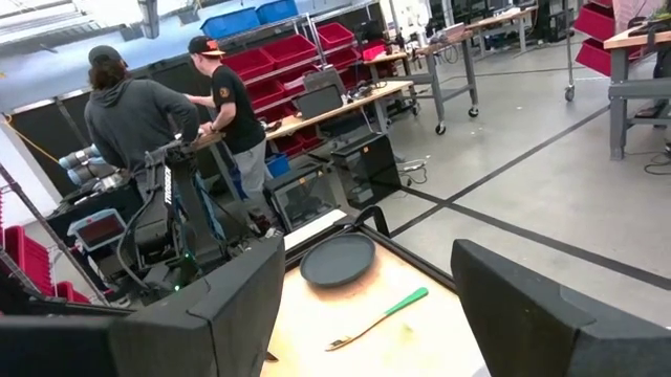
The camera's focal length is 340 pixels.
<question>What is the depth value of the point at column 298, row 50? Measure in metres.</question>
<answer>3.69</answer>
<question>Looking from the camera, how much further away is the point at column 425, row 101 than the point at column 584, row 273? Measure in metres.</question>
<answer>3.52</answer>
<question>Depth ordering question: the point at column 580, row 88 in front of the point at column 438, row 190 relative to the camera? Return a boolean.</question>
<answer>False</answer>
<question>the depth at the point at column 86, row 270? Measure in metres.</question>
<answer>2.30</answer>
<question>What depth would a depth sensor at the camera report for the point at column 538, row 285? Measure in metres.</question>
<answer>0.07</answer>
<question>Between the point at column 584, row 273 and the point at column 86, row 270, what's the distance? Measure in metres.</question>
<answer>3.00</answer>
